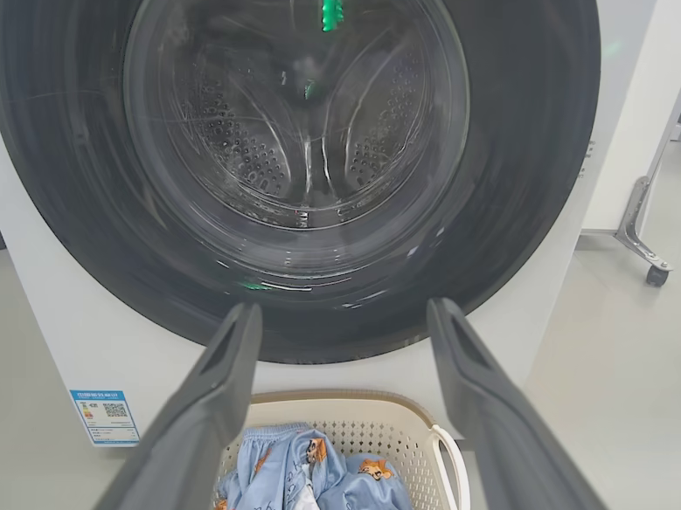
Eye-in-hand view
What's the camera depth reading for the door at pixel (518, 150)?

The depth of the door at pixel (518, 150) is 37.3 cm.

the depth at the surface at (518, 352)?

From the viewpoint of this photo, the surface at (518, 352) is 50.9 cm away.

Tell me the distance between the basket at pixel (422, 438) and the door at pixel (518, 150).

Measured point to point, the basket at pixel (422, 438) and the door at pixel (518, 150) are 33.0 cm apart.

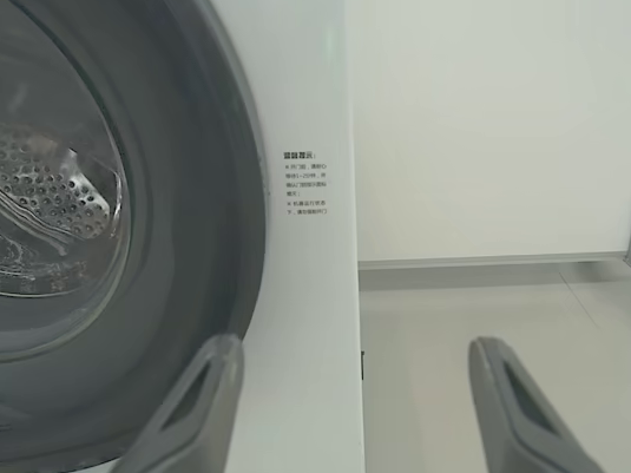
What's the camera depth reading for the white wheeled panel at pixel (521, 112)?

The depth of the white wheeled panel at pixel (521, 112) is 103.1 cm.

the depth at the surface at (142, 326)?

From the viewpoint of this photo, the surface at (142, 326) is 42.6 cm away.

Tell me the distance between the surface at (329, 303) and the white wheeled panel at pixel (521, 112).

Measured point to point, the surface at (329, 303) and the white wheeled panel at pixel (521, 112) are 73.4 cm apart.

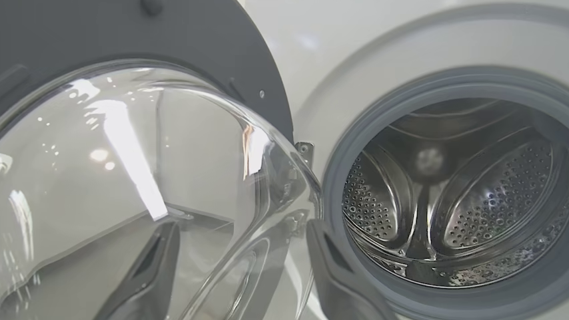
What's the camera depth reading for the surface at (357, 112)?

The depth of the surface at (357, 112) is 42.2 cm.

the depth at the surface at (528, 22)?

From the viewpoint of this photo, the surface at (528, 22) is 35.6 cm away.

Tell me the distance between the surface at (325, 117) and the surface at (443, 39).

Measured point to point, the surface at (325, 117) and the surface at (443, 39) are 14.6 cm apart.

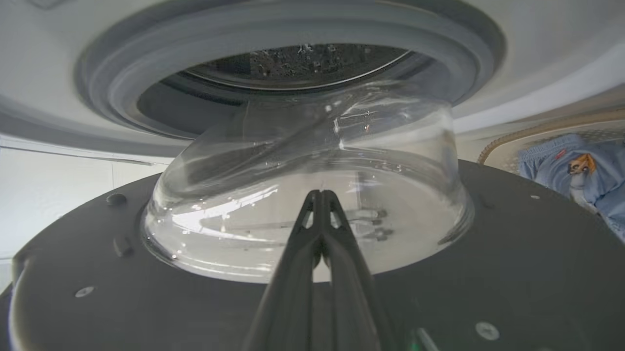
What's the camera depth reading for the surface at (470, 129)?

The depth of the surface at (470, 129) is 30.7 cm.

the depth at the surface at (493, 77)?

From the viewpoint of this photo, the surface at (493, 77) is 18.0 cm away.

Tell me the distance between the surface at (550, 58) and the surface at (408, 66).

Measured point to point, the surface at (550, 58) and the surface at (408, 66) are 11.5 cm apart.

